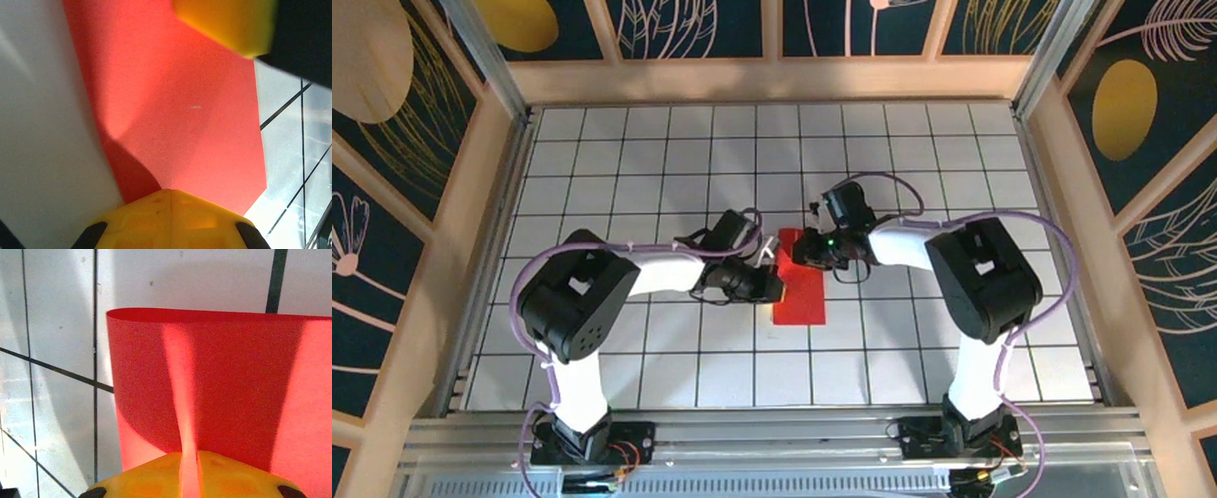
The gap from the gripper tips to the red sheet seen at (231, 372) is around 43 mm.
